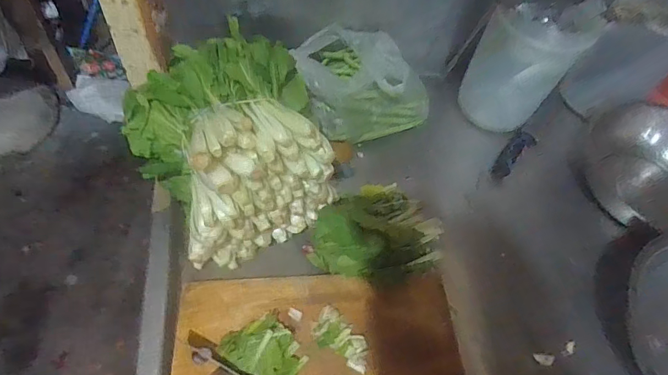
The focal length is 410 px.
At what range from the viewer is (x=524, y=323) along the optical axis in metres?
0.55

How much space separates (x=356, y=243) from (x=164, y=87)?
308mm

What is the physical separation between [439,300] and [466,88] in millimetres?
404

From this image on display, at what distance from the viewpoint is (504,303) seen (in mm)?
578

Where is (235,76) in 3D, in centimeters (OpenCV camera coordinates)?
(-11.8, -13.3, 49.1)

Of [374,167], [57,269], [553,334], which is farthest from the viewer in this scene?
[57,269]

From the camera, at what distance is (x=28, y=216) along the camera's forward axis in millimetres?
1413

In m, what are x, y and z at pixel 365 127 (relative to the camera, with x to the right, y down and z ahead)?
(0.052, -0.099, 0.677)

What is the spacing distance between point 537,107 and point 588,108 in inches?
9.24

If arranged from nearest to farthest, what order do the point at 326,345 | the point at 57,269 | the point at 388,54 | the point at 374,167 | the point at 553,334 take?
1. the point at 326,345
2. the point at 553,334
3. the point at 388,54
4. the point at 374,167
5. the point at 57,269

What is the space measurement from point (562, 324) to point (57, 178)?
166.7 centimetres

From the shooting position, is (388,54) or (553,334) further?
(388,54)

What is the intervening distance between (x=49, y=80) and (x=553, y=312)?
75.62 inches

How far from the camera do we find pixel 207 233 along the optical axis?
0.47 meters

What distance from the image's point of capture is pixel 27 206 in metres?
1.44

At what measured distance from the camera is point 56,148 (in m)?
1.59

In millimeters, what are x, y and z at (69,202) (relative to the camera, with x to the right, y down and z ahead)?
(-952, 52, 1470)

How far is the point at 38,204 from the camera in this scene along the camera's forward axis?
4.763 ft

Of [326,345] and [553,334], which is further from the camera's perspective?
[553,334]

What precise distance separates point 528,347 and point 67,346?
1.24m

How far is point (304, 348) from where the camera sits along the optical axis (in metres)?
0.48

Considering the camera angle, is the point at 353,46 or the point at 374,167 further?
the point at 374,167

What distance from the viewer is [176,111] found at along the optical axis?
48.9 centimetres
